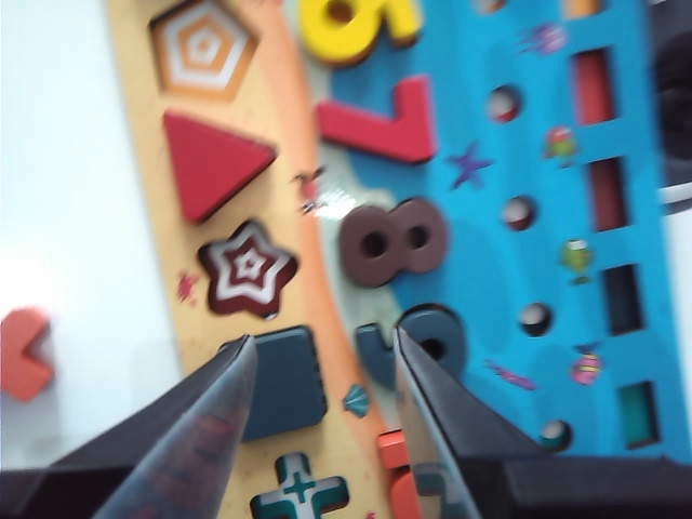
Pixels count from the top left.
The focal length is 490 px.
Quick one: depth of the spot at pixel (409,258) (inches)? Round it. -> I'd estimate 6in.
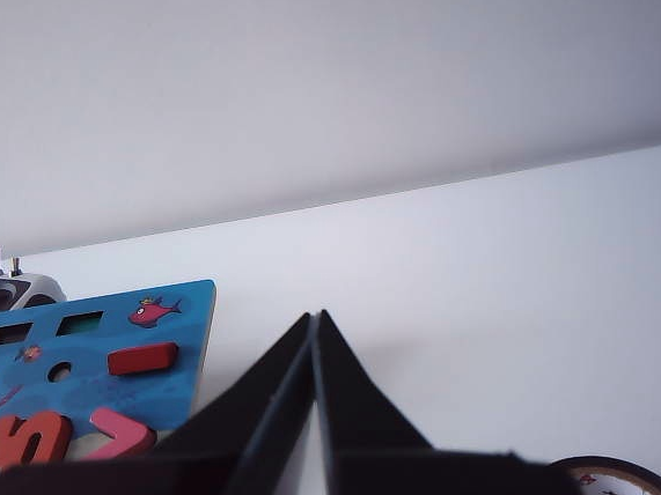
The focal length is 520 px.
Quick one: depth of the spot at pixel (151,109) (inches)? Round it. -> I'd estimate 23in.
